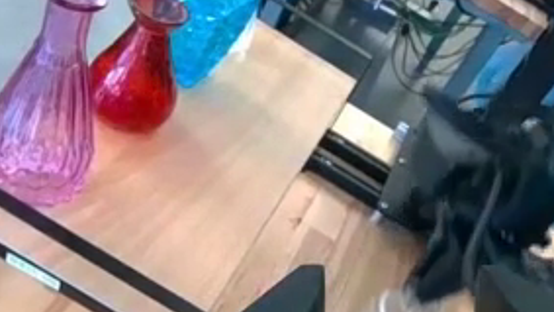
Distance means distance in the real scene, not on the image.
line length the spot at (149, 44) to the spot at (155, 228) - 134 mm
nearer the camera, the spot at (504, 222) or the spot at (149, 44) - The spot at (504, 222)
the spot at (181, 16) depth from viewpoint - 469 mm
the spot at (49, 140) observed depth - 410 mm
